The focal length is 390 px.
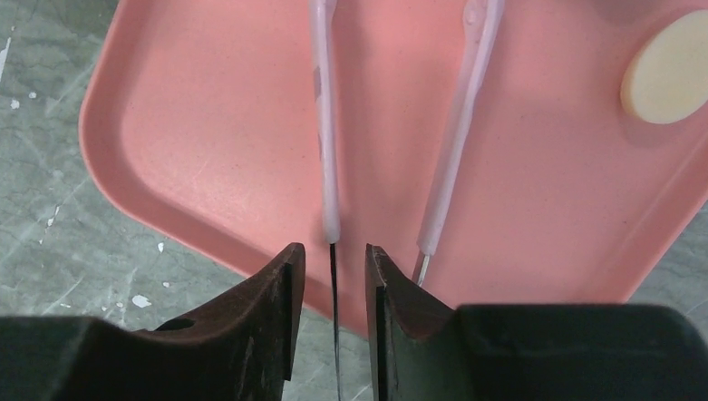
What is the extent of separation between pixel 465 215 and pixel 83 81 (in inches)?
6.45

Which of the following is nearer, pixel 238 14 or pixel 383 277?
pixel 383 277

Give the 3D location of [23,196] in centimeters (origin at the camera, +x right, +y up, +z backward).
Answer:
(-14.3, 0.2, -16.7)

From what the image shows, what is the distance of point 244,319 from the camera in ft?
0.25

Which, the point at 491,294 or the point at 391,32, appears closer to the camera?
the point at 391,32

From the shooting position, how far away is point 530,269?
16.6 cm

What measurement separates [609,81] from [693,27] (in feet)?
0.09

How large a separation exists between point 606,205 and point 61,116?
0.23m

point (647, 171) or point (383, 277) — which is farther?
point (647, 171)

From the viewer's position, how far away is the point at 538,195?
0.16 meters

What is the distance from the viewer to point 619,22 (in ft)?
0.47

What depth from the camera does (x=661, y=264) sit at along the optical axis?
167mm

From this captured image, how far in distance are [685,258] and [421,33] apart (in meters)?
0.15

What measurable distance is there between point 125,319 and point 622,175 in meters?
0.22

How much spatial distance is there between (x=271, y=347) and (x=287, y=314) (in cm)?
2.4

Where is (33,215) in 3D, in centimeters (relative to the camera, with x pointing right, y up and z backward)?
(-14.0, -0.7, -16.9)

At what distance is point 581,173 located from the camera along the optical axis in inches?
6.14

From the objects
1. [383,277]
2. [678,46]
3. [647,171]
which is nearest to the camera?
[383,277]

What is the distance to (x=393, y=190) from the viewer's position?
0.526 feet

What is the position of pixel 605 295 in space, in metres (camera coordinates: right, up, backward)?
(0.105, -0.039, -0.163)

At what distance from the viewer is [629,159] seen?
15.4cm

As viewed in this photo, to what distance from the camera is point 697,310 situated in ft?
0.56

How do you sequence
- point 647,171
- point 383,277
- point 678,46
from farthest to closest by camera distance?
point 647,171, point 678,46, point 383,277
